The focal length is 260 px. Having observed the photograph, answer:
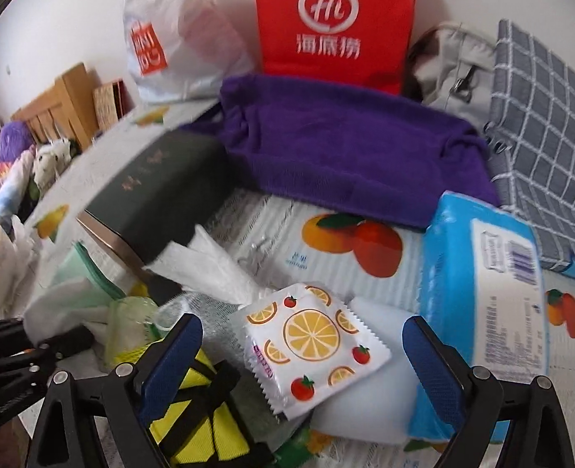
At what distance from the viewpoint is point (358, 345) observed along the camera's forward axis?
0.374 ft

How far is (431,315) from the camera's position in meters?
0.128

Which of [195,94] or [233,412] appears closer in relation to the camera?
[233,412]

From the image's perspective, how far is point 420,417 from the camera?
8.9 cm

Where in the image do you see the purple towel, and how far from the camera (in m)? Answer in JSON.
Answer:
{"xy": [351, 141], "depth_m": 0.277}

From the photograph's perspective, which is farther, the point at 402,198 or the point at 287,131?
the point at 287,131

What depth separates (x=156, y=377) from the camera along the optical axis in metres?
0.066

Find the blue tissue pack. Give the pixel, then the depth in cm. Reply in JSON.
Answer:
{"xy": [488, 295], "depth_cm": 10.5}

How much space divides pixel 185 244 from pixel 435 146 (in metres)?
0.293

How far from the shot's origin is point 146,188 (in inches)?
6.39

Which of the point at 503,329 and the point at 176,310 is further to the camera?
the point at 176,310

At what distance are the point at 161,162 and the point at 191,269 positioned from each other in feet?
0.306

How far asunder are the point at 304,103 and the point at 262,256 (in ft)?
0.817

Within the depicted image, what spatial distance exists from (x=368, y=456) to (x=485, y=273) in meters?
0.131

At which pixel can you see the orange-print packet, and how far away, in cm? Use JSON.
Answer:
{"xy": [317, 345], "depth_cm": 11.4}

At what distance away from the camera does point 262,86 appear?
0.345 m

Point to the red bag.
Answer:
[330, 21]

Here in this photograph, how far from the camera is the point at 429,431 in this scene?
0.077 meters

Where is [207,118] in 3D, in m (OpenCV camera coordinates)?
(-0.102, -0.145, 0.290)

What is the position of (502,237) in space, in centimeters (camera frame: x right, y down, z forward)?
(14.2, 0.0, 12.6)

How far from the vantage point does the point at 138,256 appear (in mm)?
151
